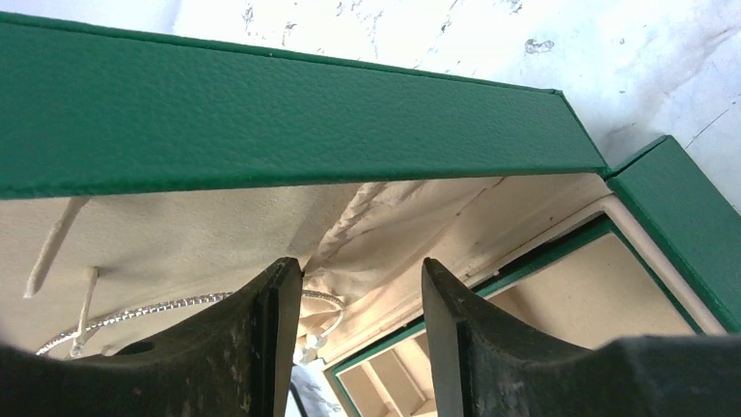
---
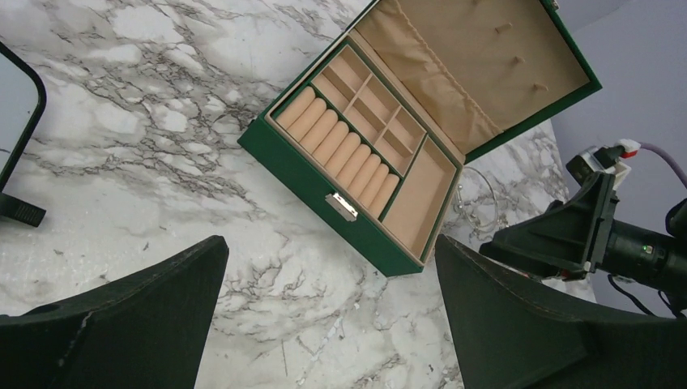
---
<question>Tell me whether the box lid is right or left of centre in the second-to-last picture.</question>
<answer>left</answer>
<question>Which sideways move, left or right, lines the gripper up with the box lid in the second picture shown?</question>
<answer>right</answer>
